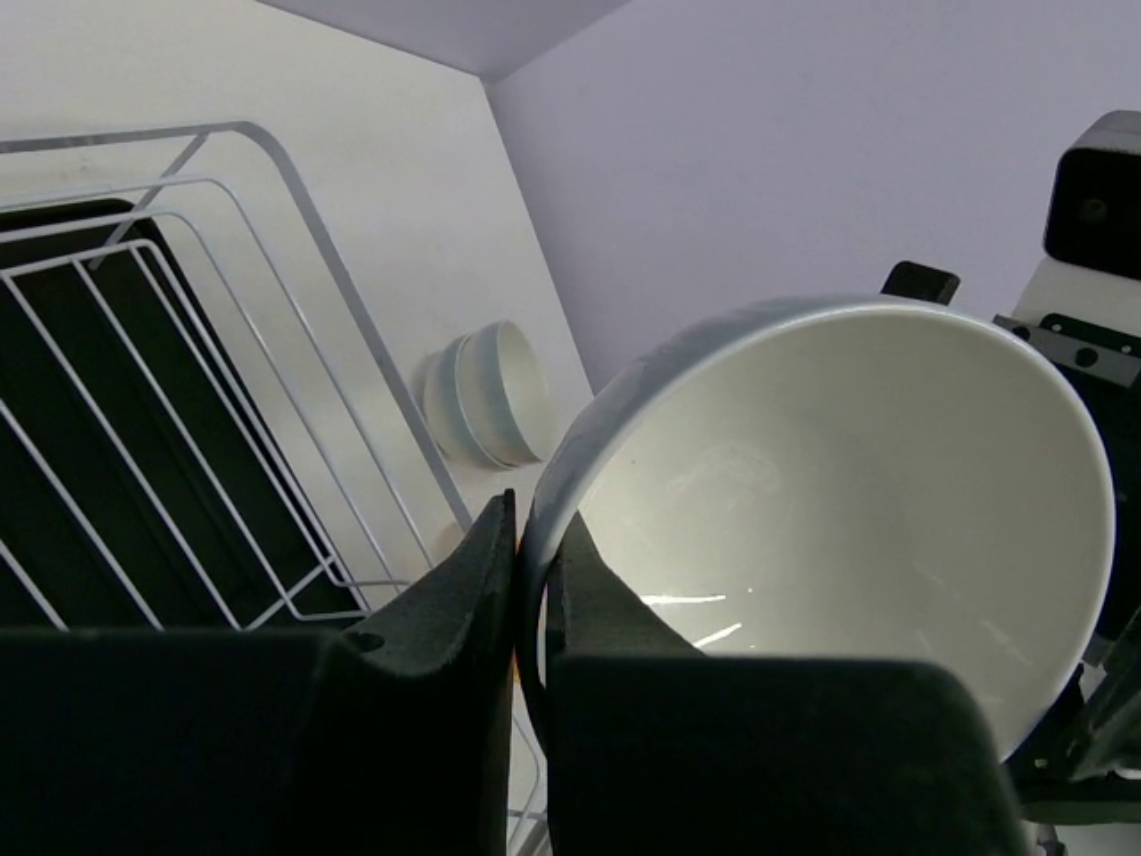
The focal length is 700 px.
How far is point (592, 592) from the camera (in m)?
0.093
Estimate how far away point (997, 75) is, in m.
0.666
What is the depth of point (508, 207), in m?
0.809
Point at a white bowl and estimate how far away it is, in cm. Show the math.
Location: (505, 396)
Edges: (482, 329), (527, 463)
Size in pixels = √((527 − 482)² + (463 − 329)²) = 141 px
Physical size ≈ 10.9 cm
Depth = focal length × physical size / size in pixels = 700 × 10.9 / 141 = 54.1 cm
